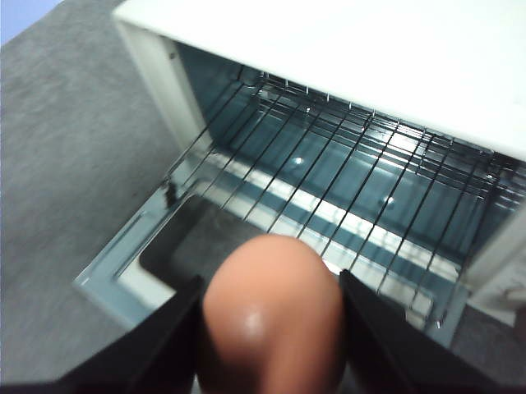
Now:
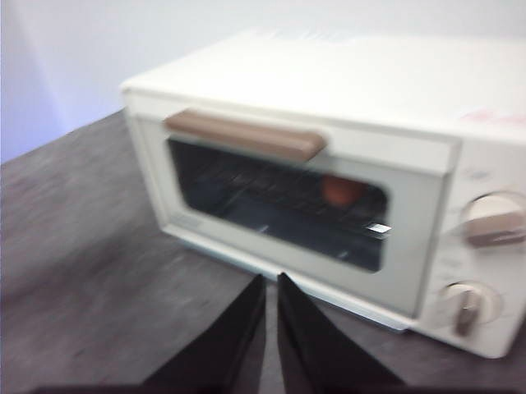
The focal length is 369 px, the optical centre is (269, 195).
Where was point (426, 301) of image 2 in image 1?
[485, 287]
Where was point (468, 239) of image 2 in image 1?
out of view
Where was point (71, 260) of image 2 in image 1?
[93, 192]
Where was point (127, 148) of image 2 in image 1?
hidden
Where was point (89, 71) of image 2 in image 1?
out of view
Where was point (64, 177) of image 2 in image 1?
[63, 77]
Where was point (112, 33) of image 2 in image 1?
out of view
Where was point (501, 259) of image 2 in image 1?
out of view
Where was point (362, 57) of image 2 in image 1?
out of view
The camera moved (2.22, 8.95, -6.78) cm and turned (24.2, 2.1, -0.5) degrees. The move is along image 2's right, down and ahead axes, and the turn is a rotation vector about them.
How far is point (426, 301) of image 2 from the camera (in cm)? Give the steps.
Same point in image 1: (485, 287)
Lens distortion: small
With the camera's turn undone = (485, 287) rotated by (-24.2, -2.1, 0.5) degrees = (513, 483)
Parallax in y = 483 − 301 = 182 px
Pixels from centre = 483 − 195 = 288 px
Depth = (focal length × move down − pixels from centre × move ahead) / parallax = (369 × 8.95 − 288 × (-6.78)) / 182 = (3302.55 − (-1952.64)) / 182 = 5255.19 / 182 = 28.9 cm
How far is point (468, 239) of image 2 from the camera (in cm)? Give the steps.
Same point in image 1: out of view, so can't triangulate
Estimated depth ≈ 22.3 cm
